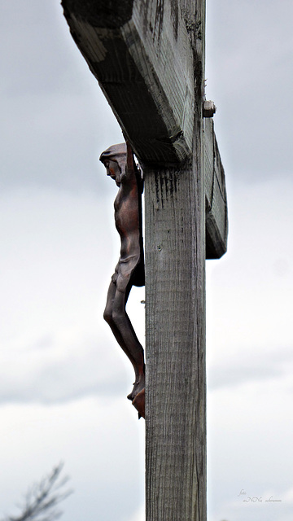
The bronze crucifix figure has a depth from the camera of 2.33 m.
